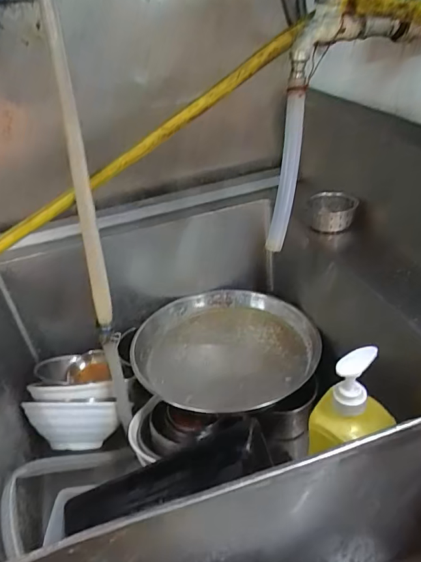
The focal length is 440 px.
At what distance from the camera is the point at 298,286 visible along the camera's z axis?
907mm

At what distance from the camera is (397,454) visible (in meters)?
0.42

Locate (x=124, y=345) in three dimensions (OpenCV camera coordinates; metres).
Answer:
(-0.167, 0.125, 0.864)

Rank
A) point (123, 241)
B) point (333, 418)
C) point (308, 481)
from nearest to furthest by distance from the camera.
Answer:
1. point (308, 481)
2. point (333, 418)
3. point (123, 241)

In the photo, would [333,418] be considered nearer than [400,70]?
Yes

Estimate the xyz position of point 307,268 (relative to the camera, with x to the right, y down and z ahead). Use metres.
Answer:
(0.191, -0.024, 0.876)

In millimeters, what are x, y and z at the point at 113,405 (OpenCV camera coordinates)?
(-148, 190, 682)

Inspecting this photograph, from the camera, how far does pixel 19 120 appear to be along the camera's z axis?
2.451 ft

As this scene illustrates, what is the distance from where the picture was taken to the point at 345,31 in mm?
484

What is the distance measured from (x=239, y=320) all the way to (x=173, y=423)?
0.26m

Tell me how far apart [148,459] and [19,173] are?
53.3cm

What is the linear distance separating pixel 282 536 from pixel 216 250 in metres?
0.51

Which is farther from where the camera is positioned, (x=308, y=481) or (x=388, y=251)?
(x=388, y=251)

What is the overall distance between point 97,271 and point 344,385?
339 mm

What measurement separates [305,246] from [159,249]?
266mm

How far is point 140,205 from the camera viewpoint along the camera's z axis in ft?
2.74

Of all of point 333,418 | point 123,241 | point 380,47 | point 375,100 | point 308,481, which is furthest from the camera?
point 123,241

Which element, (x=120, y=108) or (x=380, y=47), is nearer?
(x=380, y=47)

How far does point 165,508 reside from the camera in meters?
0.36

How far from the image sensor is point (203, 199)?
84.5 cm

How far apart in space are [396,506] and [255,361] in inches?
13.16

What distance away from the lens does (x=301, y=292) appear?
91.1 cm

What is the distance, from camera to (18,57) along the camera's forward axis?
69.7 centimetres
